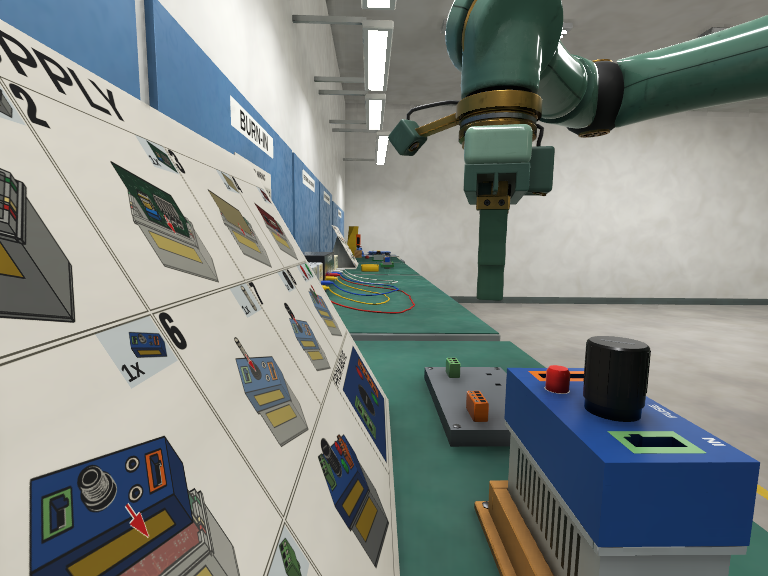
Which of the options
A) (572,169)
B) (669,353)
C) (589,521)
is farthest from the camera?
(572,169)

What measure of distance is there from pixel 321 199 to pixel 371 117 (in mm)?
957

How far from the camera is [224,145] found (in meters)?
1.095

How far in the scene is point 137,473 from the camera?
0.328 feet

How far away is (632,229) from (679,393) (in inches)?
182.89

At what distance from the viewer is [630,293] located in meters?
6.780

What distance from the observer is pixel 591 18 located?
3801 mm

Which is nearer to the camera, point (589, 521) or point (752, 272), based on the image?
point (589, 521)

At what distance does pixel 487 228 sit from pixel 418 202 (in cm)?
631.8

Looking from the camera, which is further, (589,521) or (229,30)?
(229,30)

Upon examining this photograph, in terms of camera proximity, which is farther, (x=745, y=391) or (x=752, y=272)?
(x=752, y=272)

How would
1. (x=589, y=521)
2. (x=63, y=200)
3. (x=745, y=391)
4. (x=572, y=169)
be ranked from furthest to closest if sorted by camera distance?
(x=572, y=169) → (x=745, y=391) → (x=589, y=521) → (x=63, y=200)

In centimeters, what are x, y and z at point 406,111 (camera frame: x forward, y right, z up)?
(631.3, 34.9, 273.5)

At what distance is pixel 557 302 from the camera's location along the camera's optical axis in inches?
265.59

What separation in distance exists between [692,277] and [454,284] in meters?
3.984

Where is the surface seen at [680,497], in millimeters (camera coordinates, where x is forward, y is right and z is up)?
(153, 111, -79)

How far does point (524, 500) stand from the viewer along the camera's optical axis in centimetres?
23.7

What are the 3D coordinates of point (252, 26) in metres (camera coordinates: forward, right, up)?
(1.402, -0.453, 0.900)

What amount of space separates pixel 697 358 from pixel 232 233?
4542 mm

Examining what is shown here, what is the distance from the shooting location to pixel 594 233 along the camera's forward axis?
6.638 meters

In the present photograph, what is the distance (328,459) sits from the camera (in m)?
0.215

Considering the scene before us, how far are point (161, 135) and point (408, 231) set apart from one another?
6.378 meters

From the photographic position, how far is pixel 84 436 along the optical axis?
92 millimetres
